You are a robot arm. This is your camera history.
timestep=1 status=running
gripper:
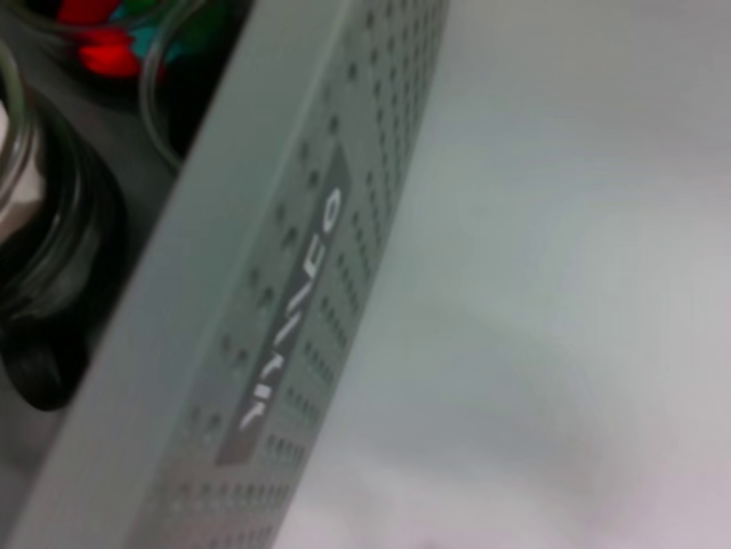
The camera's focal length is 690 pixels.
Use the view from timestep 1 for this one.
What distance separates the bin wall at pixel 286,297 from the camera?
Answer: It's 117 millimeters away.
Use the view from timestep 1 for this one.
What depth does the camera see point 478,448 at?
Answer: About 212 millimeters from the camera.
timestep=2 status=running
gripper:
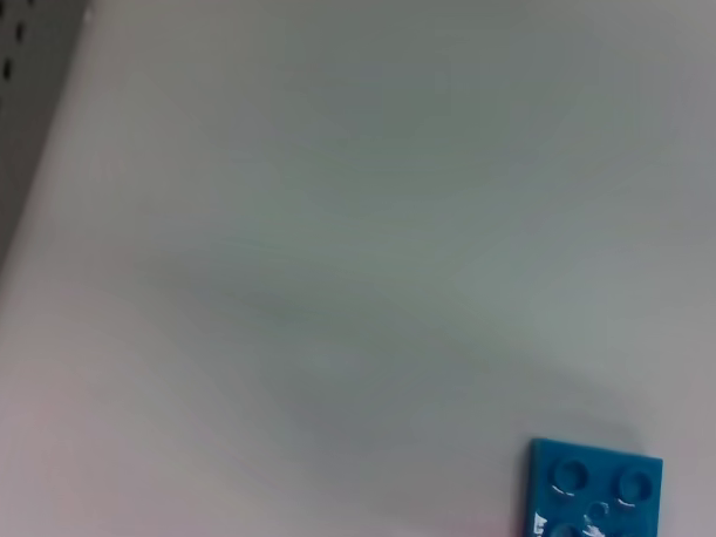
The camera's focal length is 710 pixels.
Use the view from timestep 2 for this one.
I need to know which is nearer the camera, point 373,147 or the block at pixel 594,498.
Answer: Should be the block at pixel 594,498.
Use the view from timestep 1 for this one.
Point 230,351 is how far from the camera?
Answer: I'd say 97 millimeters.
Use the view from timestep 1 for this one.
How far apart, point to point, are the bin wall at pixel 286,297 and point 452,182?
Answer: roughly 132 millimeters
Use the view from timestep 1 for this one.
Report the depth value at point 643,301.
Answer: Around 221 millimeters.
